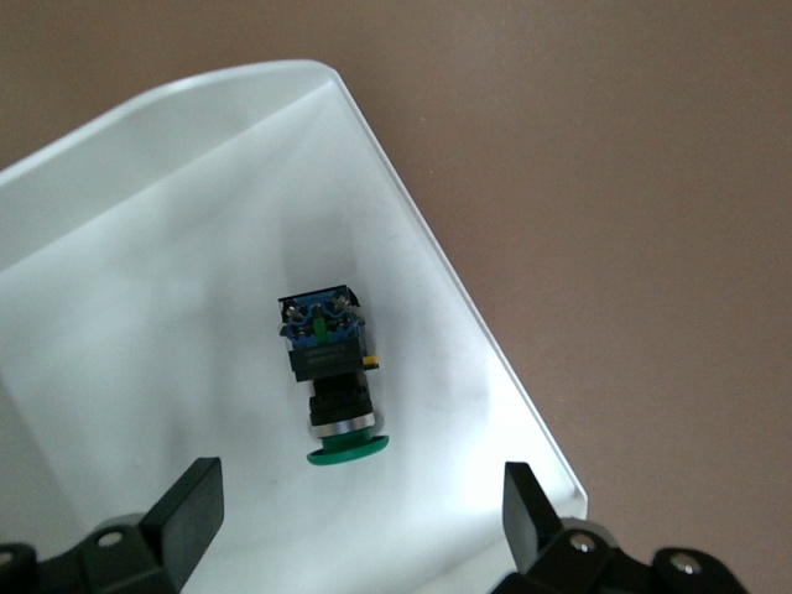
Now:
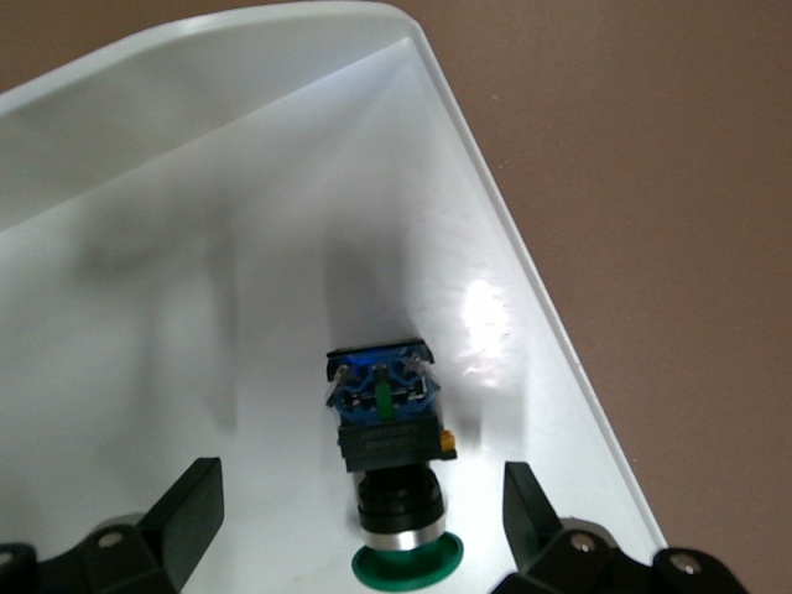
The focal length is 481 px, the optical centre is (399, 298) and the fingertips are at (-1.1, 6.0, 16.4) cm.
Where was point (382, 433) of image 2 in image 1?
[319, 352]
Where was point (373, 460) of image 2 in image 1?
[314, 371]
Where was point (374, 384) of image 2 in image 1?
[313, 318]
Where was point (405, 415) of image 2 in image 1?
[335, 338]
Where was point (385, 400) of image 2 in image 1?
[321, 329]
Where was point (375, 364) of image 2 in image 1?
[313, 304]
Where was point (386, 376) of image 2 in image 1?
[321, 312]
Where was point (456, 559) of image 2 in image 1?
[381, 440]
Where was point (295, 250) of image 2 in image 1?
[259, 236]
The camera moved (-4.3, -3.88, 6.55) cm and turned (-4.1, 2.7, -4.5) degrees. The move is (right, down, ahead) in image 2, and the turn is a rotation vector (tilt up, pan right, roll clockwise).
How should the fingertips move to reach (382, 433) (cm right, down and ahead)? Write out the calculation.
In image 1: (319, 352)
Lens distortion: small
Corrected for the turn = (319, 352) rotated by (4.1, -2.7, 4.5) degrees = (293, 310)
Parallax in y = 310 - 433 = -123 px
Pixels from centre = 310 - 298 = 12 px
Depth = (focal length * move down - pixels from centre * move ahead) / parallax = (481 * (-3.88) - 12 * 6.55) / (-123) = (-1866.28 - 78.6) / (-123) = -1944.88 / (-123) = 15.8 cm
Right of the camera = (x - centre x) * depth / focal length = (382 - 399) * 15.8 / 481 = -0.6 cm
Down from the camera = (y - centre y) * depth / focal length = (433 - 298) * 15.8 / 481 = 4.4 cm
Offset = (right, down, depth) - fingertips = (-0.6, 4.4, 15.8) - (-1.1, 6.0, 16.4) = (0.5, -1.6, -0.6) cm
Is that point where the fingertips would close? maybe
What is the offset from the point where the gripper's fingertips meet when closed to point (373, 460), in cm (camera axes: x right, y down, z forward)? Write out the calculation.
In image 1: (314, 371)
Lens distortion: small
Corrected for the turn = (314, 371) rotated by (4.1, -2.7, 4.5) degrees = (287, 329)
Parallax in y = 329 - 460 = -131 px
Pixels from centre = 329 - 298 = 31 px
Depth = (focal length * move down - pixels from centre * move ahead) / parallax = (481 * (-3.88) - 31 * 6.55) / (-131) = (-1866.28 - 203.05) / (-131) = -2069.33 / (-131) = 15.8 cm
Right of the camera = (x - centre x) * depth / focal length = (373 - 399) * 15.8 / 481 = -0.9 cm
Down from the camera = (y - centre y) * depth / focal length = (460 - 298) * 15.8 / 481 = 5.3 cm
Offset = (right, down, depth) - fingertips = (-0.9, 5.3, 15.8) - (-1.1, 6.0, 16.4) = (0.2, -0.7, -0.6) cm
Is that point where the fingertips would close? yes
